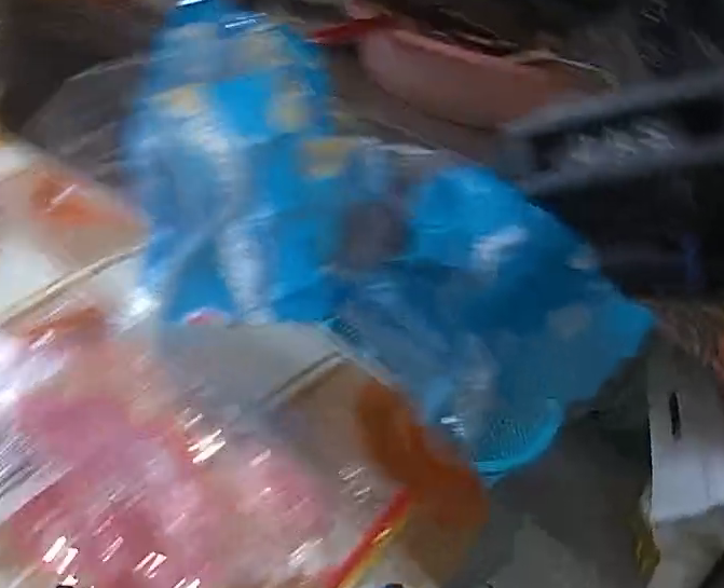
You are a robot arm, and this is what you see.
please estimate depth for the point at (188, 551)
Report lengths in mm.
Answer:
About 166 millimetres
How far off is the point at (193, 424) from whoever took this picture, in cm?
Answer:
About 20 centimetres
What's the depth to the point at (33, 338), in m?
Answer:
About 0.22 metres
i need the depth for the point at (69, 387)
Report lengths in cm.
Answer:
About 20 centimetres
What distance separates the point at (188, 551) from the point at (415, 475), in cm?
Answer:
About 8 centimetres
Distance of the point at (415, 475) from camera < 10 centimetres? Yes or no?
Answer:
No
